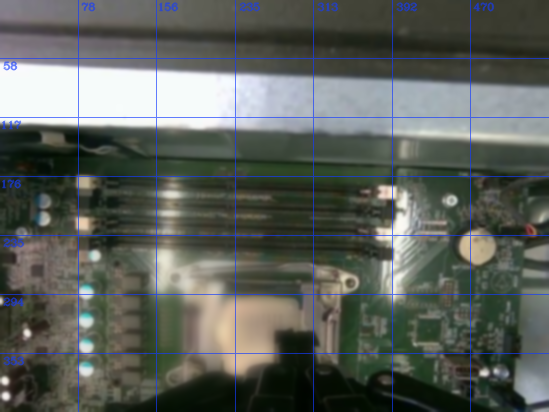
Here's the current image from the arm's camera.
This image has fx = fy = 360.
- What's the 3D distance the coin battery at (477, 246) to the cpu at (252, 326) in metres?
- 0.128 m
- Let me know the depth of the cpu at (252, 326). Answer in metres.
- 0.188 m
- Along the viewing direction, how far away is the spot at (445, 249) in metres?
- 0.196 m
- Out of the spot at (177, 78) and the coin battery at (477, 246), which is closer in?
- the spot at (177, 78)
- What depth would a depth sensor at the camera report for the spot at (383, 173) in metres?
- 0.193 m
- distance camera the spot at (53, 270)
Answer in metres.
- 0.193 m
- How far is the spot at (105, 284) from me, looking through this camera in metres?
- 0.194 m
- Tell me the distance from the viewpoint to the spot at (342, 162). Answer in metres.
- 0.188 m
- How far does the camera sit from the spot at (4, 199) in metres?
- 0.191 m
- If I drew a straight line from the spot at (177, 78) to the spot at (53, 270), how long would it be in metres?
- 0.194 m
